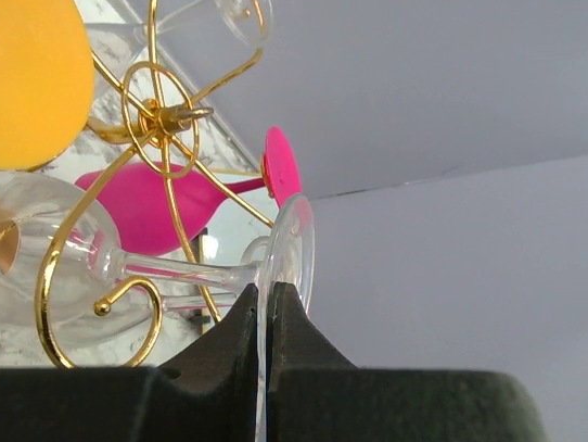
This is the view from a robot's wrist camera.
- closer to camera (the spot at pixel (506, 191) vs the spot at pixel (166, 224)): The spot at pixel (166, 224)
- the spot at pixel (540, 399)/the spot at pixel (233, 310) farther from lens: The spot at pixel (540, 399)
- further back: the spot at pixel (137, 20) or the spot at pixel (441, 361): The spot at pixel (441, 361)
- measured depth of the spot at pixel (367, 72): 75.8 cm
